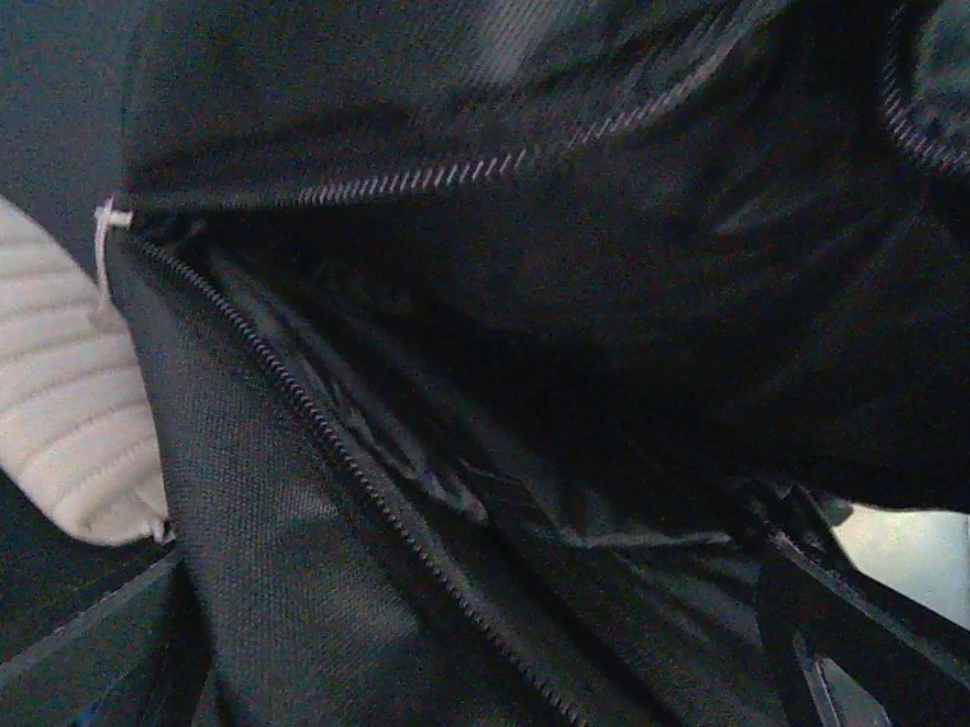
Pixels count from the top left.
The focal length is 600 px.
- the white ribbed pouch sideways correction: Left: 21.3 cm.
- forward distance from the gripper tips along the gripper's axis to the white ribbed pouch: 17.9 cm.
